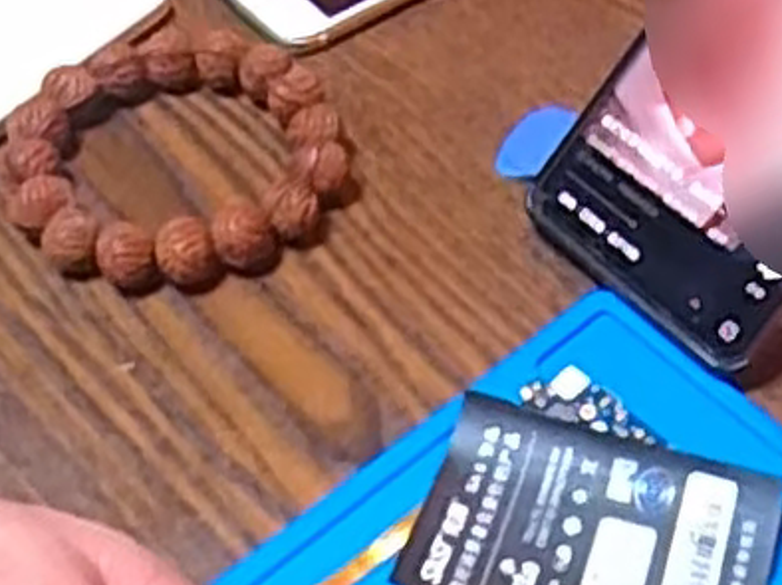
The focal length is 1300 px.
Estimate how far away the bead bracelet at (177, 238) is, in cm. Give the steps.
Endpoints: (0, 162), (353, 162)
Real span ≈ 9.4 cm
Span in pixels = 353 − 0 = 353 px
Distance from the camera = focal length × real span ÷ span in pixels = 1300 × 9.4 ÷ 353 = 34.6 cm
